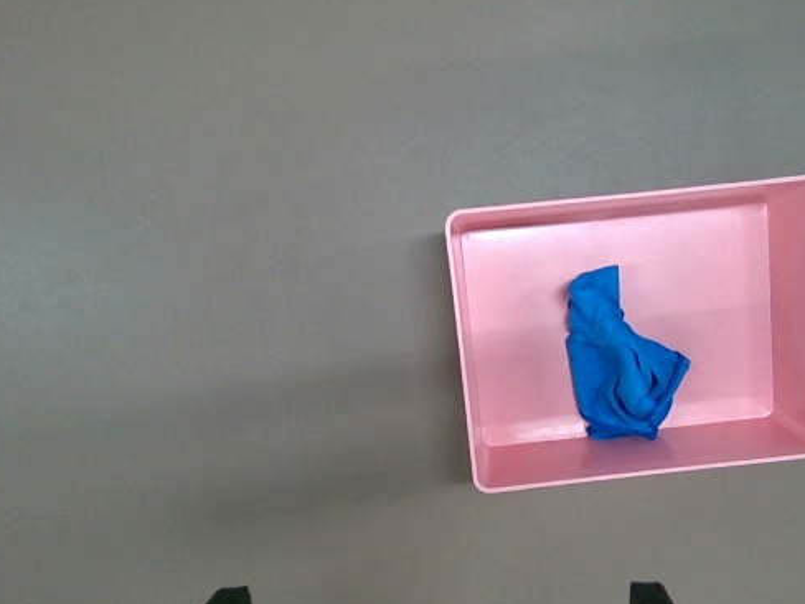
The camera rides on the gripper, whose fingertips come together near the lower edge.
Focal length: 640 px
the blue material at (629, 377) from gripper fingertips: 42.5 cm.
